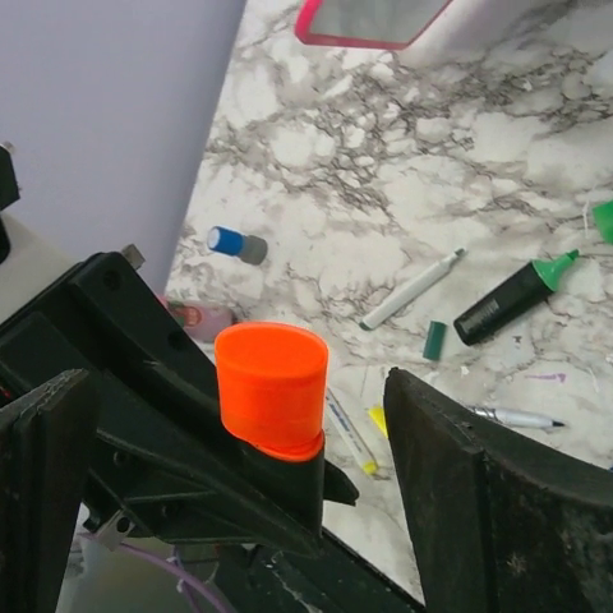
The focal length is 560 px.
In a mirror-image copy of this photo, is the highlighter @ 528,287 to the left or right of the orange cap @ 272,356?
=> left
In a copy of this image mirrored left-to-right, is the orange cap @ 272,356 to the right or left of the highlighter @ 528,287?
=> right
